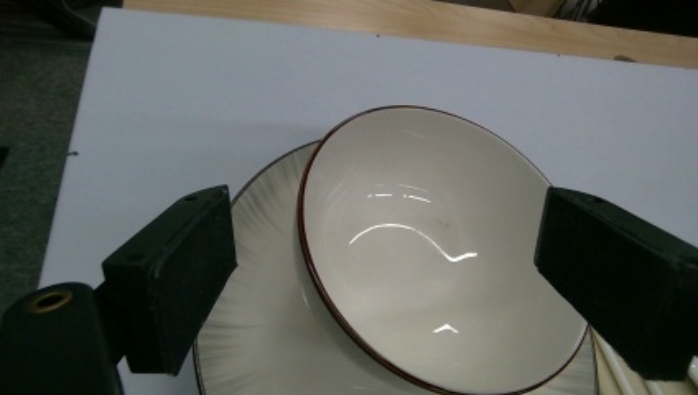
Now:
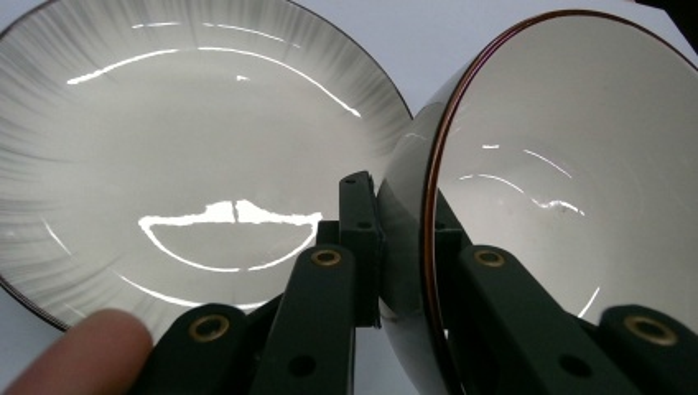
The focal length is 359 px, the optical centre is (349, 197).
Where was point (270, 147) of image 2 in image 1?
[420, 289]
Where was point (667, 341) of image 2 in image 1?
on the gripper
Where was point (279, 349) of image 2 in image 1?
on the gripper
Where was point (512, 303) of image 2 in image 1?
on the gripper
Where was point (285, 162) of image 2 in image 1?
[435, 305]
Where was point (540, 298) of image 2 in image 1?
on the gripper
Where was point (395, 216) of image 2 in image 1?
on the gripper
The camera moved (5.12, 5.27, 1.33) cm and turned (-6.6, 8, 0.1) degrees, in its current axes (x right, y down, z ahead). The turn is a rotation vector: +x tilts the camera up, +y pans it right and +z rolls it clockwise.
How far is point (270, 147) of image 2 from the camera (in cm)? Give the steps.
Same point in image 1: (420, 289)
Lens distortion: small
Without the rotation = (420, 289) rotated by (6.6, -8, -0.1) degrees = (368, 245)
Parallax in x = 368 - 270 = 98 px
Pixels from centre = 368 - 349 = 19 px
Depth = (focal length * move right - pixels from centre * move ahead) / parallax = (359 * 5.12 - 19 * 1.33) / 98 = (1838.08 - 25.27) / 98 = 1812.81 / 98 = 18.5 cm
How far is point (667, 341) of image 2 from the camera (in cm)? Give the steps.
Same point in image 1: it moves with the camera, so can't triangulate
Estimated depth ≈ 5.4 cm
